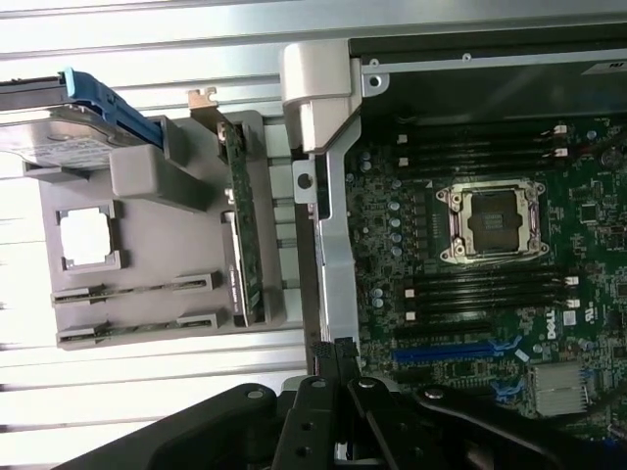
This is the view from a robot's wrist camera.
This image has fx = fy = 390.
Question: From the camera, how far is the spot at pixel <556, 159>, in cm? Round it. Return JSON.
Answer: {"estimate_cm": 34}

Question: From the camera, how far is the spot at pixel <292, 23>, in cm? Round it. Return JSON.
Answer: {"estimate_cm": 37}

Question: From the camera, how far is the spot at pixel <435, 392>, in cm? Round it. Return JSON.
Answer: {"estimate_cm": 10}

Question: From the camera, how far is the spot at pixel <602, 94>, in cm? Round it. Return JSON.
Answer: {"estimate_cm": 30}

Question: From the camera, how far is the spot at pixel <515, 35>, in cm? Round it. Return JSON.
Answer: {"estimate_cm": 21}

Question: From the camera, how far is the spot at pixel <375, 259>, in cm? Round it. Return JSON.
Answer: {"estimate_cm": 35}

